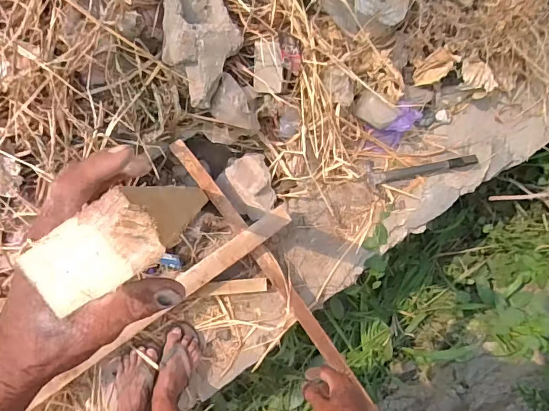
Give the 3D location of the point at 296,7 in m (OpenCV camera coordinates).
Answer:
(0.055, -0.502, 1.073)

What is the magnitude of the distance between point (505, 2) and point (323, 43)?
53.0cm

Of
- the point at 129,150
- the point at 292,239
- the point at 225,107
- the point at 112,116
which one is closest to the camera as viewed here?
the point at 129,150

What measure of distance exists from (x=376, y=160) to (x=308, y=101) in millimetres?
288

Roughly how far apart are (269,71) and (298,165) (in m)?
0.28

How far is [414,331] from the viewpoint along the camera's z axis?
1.90 m

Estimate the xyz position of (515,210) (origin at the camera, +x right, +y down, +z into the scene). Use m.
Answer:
(1.114, 0.025, 1.957)

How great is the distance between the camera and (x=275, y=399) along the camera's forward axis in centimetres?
172.3

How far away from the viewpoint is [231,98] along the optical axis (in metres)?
1.09

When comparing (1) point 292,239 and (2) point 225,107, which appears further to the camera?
(1) point 292,239

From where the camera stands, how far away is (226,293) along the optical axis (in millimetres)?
1188

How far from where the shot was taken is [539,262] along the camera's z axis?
5.512ft

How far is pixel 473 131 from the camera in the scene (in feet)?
4.36

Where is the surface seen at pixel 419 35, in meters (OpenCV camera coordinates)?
(0.408, -0.477, 1.186)

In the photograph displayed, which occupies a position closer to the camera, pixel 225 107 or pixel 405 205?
pixel 225 107

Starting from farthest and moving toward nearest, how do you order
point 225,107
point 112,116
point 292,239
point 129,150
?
1. point 292,239
2. point 225,107
3. point 112,116
4. point 129,150

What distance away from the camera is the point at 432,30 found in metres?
1.18

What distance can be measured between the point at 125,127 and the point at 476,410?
1393mm

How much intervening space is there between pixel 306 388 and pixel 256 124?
72.5 cm

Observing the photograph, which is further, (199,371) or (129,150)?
(199,371)

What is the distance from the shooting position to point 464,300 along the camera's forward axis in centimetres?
179.5

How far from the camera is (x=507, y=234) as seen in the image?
1920mm

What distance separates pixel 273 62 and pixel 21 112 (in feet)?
1.96
